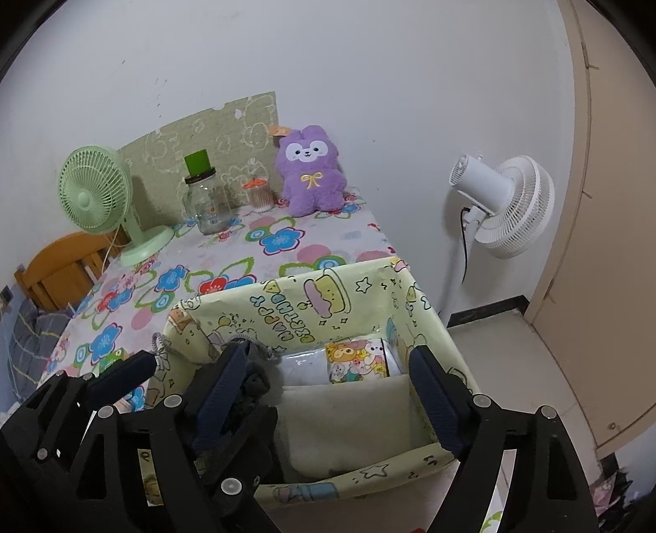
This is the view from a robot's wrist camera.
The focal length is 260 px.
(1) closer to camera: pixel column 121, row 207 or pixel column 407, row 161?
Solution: pixel column 121, row 207
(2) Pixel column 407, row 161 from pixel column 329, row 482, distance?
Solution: 69.6 centimeters
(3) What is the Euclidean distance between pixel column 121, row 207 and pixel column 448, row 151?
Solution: 82.7 centimeters
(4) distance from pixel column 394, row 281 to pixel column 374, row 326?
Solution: 5.1 centimeters
